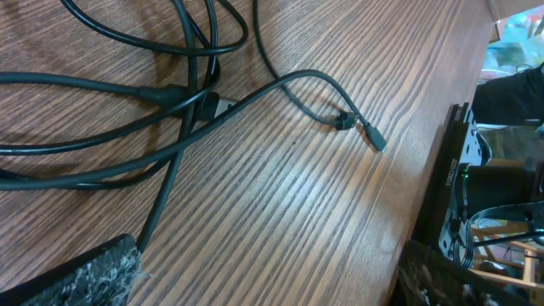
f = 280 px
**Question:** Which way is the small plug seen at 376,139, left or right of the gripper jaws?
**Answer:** Right, I think.

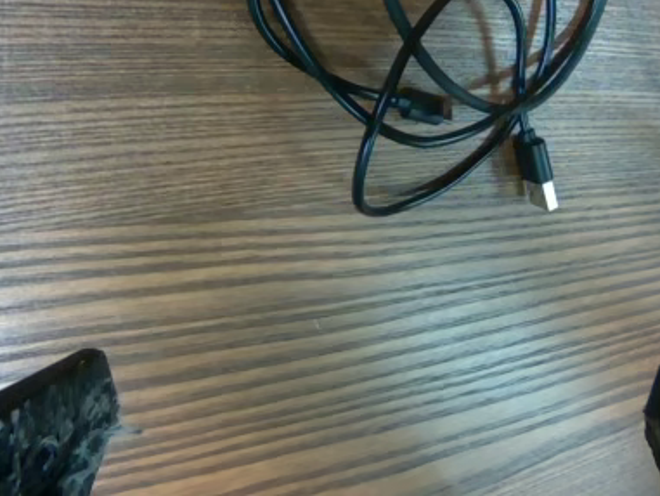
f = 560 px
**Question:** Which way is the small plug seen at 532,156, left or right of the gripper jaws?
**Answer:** Right, I think.

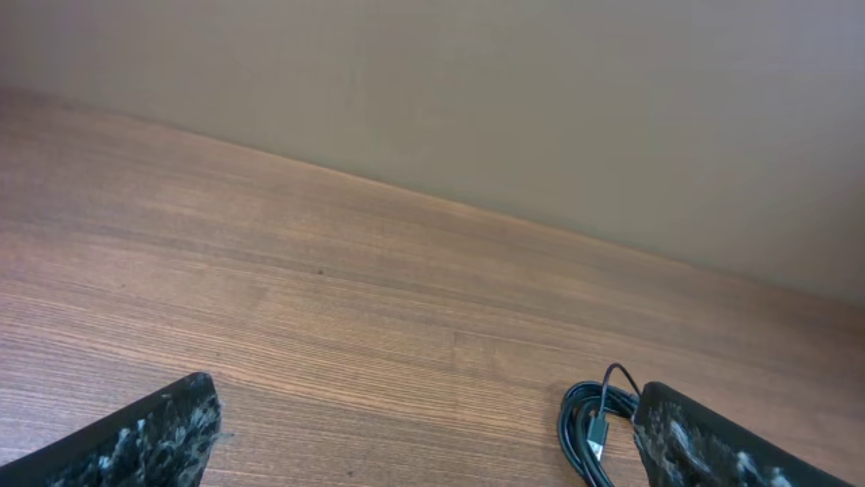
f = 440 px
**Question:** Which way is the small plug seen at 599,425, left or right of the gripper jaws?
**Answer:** Right, I think.

